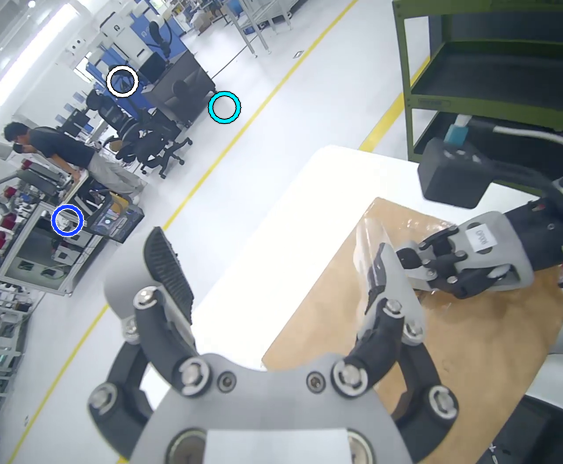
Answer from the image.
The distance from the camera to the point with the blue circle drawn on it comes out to eight feet.
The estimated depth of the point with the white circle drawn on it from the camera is eight feet.
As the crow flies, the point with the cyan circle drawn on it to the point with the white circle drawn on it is four feet.
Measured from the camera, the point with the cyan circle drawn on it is nine feet away.
